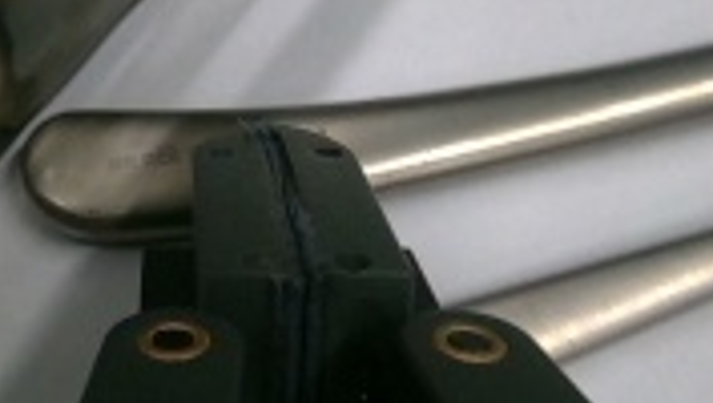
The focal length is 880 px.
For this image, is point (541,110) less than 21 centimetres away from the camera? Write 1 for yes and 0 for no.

1

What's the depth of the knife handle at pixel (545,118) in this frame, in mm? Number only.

129

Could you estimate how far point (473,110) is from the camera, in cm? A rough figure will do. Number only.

13

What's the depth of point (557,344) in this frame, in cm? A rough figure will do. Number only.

12

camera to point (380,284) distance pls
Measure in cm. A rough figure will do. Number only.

8

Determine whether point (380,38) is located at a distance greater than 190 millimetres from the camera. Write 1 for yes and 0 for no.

0

